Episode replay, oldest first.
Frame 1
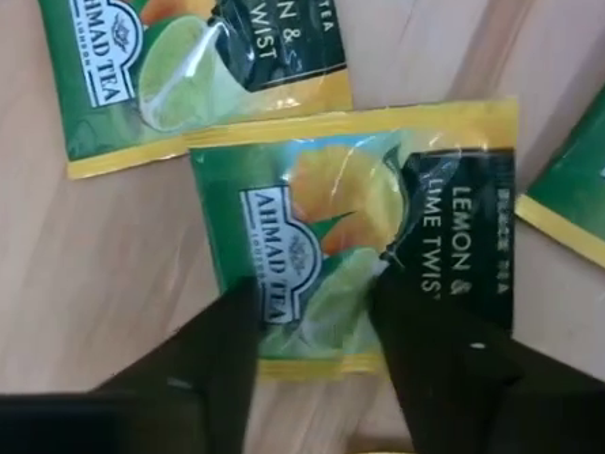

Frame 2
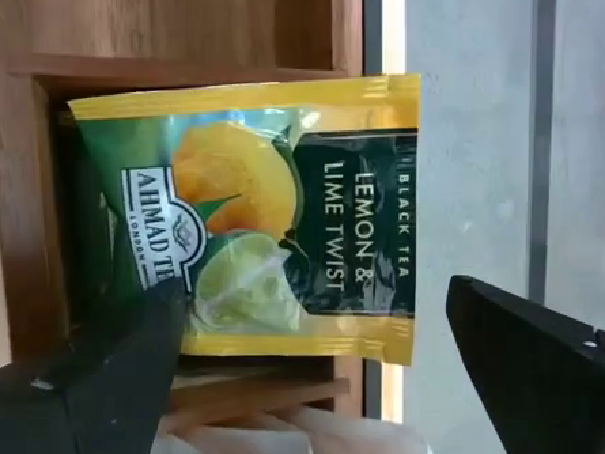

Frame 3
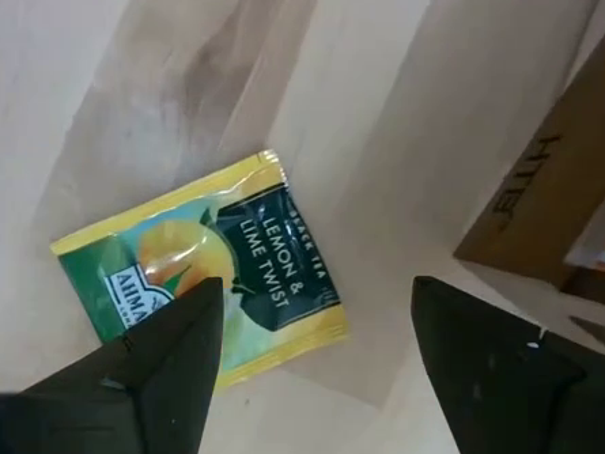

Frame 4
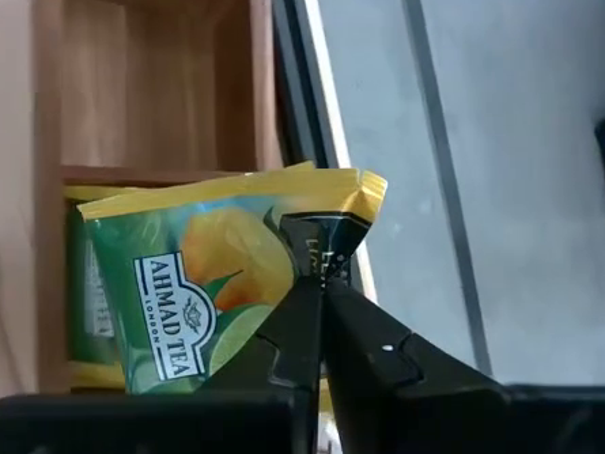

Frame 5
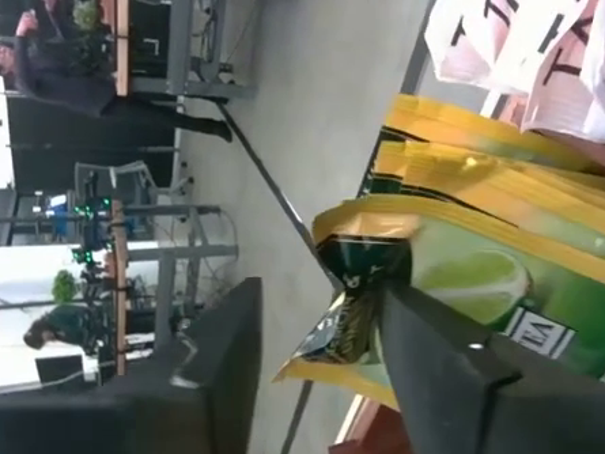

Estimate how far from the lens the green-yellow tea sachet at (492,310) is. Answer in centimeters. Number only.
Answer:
10.3
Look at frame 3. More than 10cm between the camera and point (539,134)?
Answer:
Yes
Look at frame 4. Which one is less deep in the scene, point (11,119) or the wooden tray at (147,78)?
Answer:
point (11,119)
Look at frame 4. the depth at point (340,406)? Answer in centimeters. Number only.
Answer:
8.7
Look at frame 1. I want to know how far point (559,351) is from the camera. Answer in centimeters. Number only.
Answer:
10.0
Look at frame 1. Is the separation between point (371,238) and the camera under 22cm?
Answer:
Yes
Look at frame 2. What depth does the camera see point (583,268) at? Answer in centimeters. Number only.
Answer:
144.1
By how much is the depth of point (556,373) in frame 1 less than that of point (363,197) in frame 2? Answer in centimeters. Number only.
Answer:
4.0
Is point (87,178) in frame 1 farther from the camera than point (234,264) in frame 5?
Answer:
No
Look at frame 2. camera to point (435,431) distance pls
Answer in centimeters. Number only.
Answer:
126.7
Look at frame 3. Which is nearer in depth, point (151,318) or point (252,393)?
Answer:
point (151,318)
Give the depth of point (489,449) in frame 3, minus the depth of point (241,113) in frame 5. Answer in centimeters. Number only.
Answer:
-294.8
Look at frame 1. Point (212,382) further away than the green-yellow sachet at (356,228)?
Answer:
No
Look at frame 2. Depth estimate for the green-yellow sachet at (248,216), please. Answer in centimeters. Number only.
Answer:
10.4
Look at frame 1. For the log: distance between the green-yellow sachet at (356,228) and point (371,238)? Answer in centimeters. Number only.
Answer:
0.4
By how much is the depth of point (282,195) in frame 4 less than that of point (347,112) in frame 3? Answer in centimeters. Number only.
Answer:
4.3
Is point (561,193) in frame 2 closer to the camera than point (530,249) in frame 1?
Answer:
No
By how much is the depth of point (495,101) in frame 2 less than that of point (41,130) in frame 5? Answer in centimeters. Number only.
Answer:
262.8
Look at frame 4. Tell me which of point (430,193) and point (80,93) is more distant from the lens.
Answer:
point (430,193)
